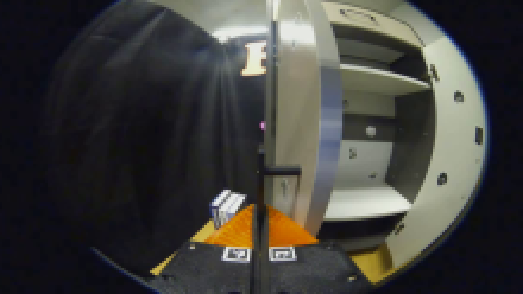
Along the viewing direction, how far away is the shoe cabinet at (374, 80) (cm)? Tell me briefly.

27.8 cm.

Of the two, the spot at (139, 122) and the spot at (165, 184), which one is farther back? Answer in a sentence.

That would be the spot at (165, 184).

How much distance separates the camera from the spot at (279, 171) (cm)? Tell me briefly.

Approximately 12.1 cm.

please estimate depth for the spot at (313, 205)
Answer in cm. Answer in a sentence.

I'd estimate 10.3 cm.

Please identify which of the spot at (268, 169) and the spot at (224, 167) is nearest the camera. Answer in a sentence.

The spot at (268, 169) is closer.

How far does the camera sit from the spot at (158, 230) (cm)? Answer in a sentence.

The spot at (158, 230) sits about 61.0 cm away.

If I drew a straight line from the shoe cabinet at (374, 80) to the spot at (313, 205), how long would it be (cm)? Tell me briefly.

Looks like 39.7 cm.

